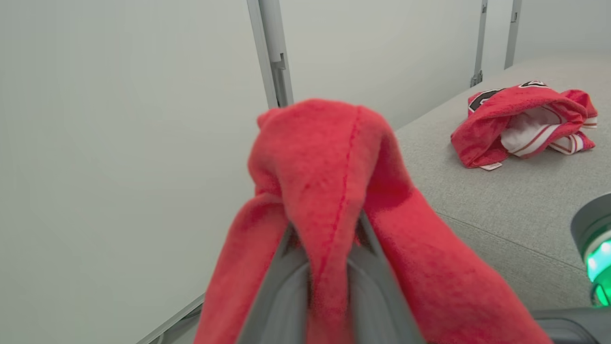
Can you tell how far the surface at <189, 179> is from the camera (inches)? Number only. 25.2
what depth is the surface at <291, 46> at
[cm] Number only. 72.8
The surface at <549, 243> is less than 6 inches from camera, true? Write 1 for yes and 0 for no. 0
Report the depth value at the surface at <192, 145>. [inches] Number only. 24.7
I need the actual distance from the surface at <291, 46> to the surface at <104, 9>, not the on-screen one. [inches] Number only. 13.7
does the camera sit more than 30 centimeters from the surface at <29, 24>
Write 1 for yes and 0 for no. 1
